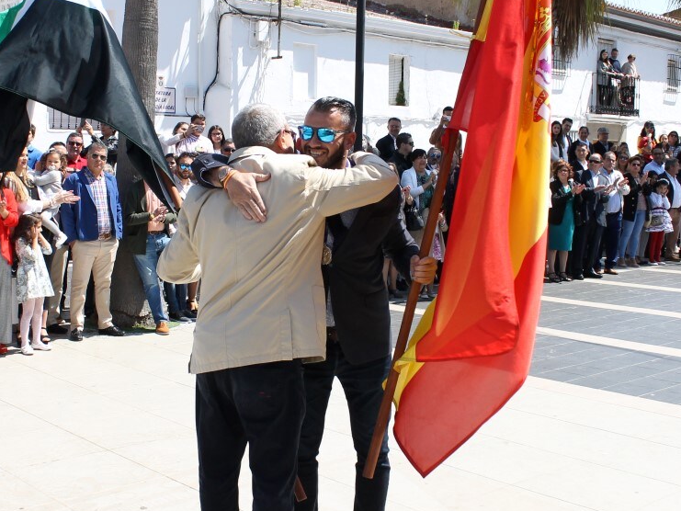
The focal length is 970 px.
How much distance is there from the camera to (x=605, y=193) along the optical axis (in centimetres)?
1479

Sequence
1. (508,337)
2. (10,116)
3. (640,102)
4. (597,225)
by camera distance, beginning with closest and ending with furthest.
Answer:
(508,337) → (10,116) → (597,225) → (640,102)

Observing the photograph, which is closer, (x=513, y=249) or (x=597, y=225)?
(x=513, y=249)

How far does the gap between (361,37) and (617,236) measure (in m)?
6.28

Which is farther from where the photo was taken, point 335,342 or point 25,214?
point 25,214

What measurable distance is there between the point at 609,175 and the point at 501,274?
12071mm

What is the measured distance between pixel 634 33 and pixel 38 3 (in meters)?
28.6

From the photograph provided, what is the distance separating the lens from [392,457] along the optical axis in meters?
5.72

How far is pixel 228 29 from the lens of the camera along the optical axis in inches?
736

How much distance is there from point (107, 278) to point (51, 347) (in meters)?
0.97

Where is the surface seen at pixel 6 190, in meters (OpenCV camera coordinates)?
(-3.00, -0.58, 8.52)

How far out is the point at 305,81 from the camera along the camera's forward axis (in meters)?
20.6

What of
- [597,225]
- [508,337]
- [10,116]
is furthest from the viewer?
[597,225]

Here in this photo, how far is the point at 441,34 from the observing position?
23.1 metres

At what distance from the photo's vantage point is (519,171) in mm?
3725

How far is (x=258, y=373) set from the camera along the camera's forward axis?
352cm

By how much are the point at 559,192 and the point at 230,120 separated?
705cm

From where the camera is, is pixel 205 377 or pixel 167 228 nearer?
pixel 205 377

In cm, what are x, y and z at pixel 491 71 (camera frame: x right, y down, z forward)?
(57, -70, 368)

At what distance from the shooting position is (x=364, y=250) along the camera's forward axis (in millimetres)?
3947

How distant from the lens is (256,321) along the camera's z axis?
3.50m

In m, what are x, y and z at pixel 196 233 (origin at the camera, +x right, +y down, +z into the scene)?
(-0.55, -0.08, 3.67)

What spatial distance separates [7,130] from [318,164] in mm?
1984
